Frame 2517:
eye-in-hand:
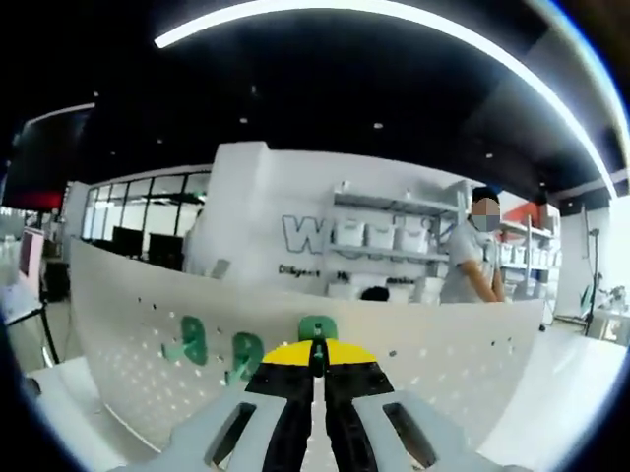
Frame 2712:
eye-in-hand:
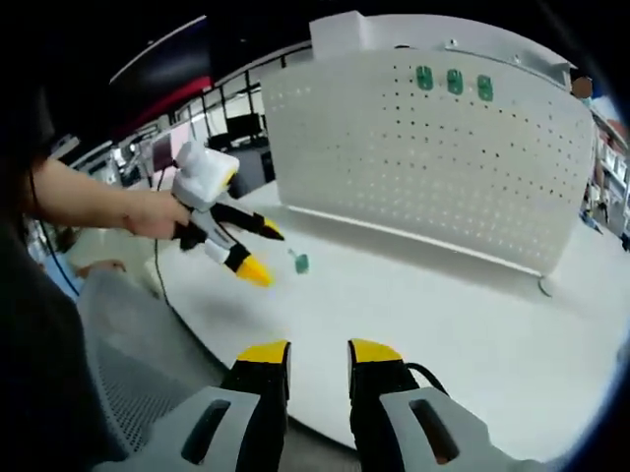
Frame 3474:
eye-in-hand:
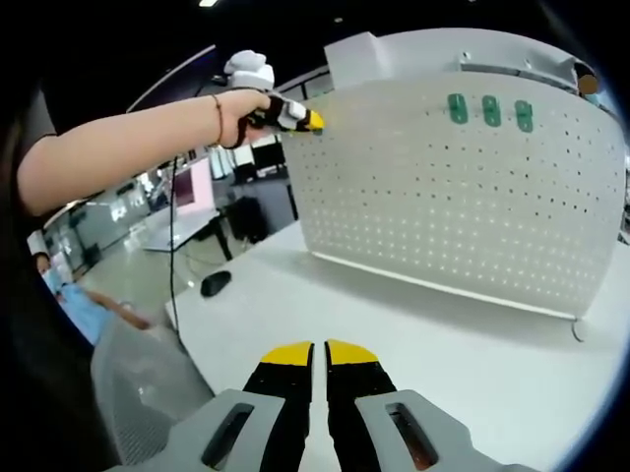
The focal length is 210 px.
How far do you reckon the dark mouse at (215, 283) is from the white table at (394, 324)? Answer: I'd say 0.43 m.
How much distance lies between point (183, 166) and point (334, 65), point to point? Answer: ~2.59 m
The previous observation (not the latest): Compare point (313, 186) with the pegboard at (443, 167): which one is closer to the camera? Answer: The pegboard at (443, 167) is the nearer one.
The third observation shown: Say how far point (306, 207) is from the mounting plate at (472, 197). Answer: It comes to 0.36 m.
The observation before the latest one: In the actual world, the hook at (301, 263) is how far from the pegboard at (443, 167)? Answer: I get 0.30 m.
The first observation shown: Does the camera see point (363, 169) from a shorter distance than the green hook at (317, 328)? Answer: no
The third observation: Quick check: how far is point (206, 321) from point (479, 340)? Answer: Somewhere around 0.52 m.
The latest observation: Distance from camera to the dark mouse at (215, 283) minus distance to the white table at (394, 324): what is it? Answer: 0.18 m more distance.
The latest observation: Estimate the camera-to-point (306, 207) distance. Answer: Point (306, 207) sits about 0.49 m away.
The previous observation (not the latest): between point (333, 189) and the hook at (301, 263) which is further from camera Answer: The more distant is point (333, 189).
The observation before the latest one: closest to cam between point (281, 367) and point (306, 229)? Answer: Point (281, 367) sits closer.
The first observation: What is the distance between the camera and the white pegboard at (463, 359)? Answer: Roughly 0.12 m from the viewpoint.
